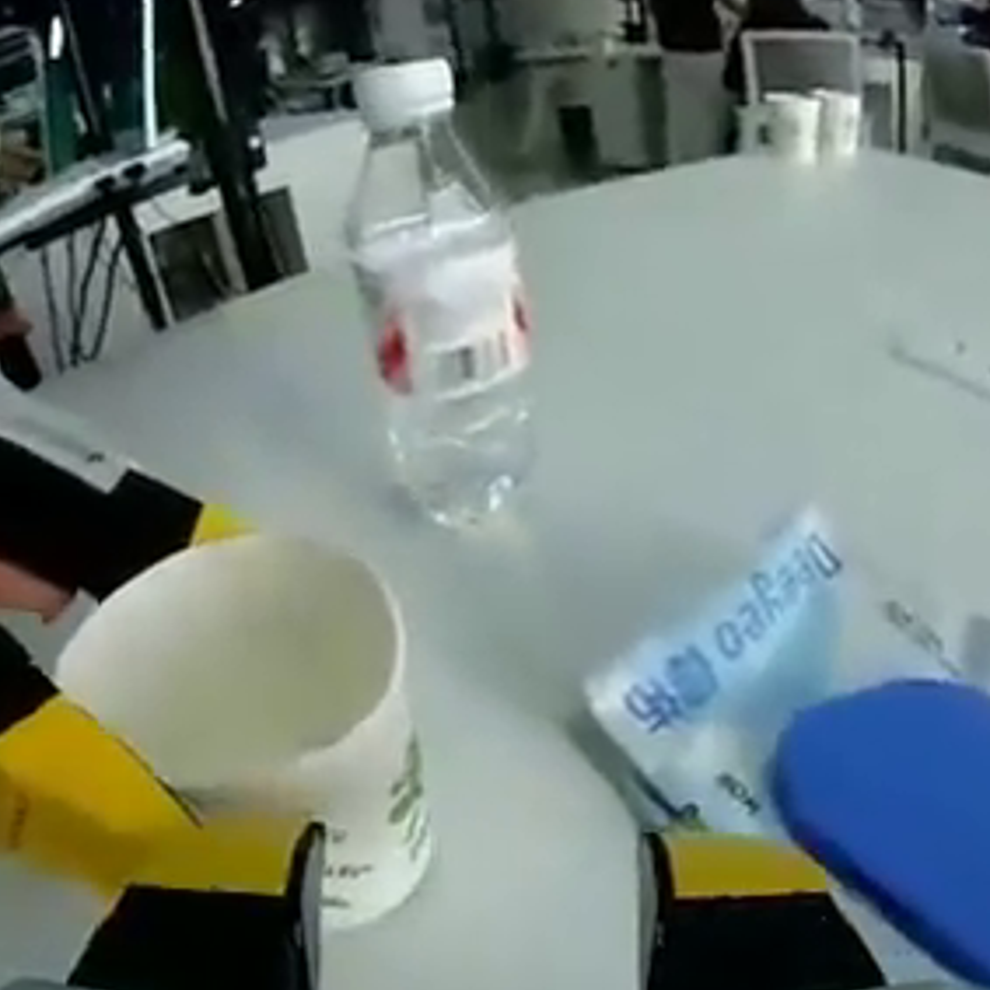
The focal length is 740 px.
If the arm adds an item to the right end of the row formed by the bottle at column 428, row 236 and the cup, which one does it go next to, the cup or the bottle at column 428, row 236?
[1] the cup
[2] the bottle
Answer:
2
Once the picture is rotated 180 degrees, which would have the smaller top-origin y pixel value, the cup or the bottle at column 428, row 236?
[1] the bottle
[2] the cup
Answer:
2
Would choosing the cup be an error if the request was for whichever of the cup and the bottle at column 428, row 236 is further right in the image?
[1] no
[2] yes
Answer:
2
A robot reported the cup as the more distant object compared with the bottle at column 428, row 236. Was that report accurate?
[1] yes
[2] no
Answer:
2
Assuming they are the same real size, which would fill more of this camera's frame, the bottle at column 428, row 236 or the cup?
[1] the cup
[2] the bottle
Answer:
1
